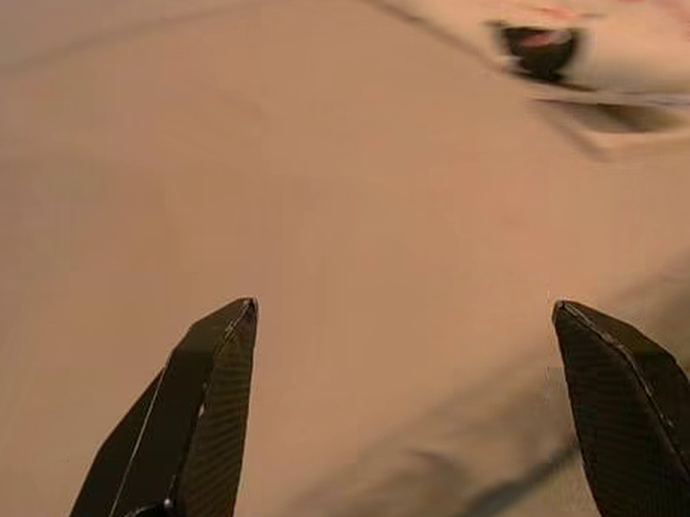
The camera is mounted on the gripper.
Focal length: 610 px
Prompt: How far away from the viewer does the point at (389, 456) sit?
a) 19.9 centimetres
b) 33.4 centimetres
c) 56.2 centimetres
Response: c) 56.2 centimetres

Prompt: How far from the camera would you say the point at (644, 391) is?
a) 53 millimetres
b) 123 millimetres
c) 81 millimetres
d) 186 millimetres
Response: c) 81 millimetres

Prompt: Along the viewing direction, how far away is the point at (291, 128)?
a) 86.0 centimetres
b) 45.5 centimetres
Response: a) 86.0 centimetres

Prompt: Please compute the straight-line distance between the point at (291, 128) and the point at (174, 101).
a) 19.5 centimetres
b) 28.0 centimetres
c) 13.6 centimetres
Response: a) 19.5 centimetres

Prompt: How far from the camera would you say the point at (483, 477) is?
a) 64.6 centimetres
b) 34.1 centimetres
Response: a) 64.6 centimetres

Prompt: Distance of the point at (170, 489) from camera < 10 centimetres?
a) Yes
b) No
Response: a) Yes

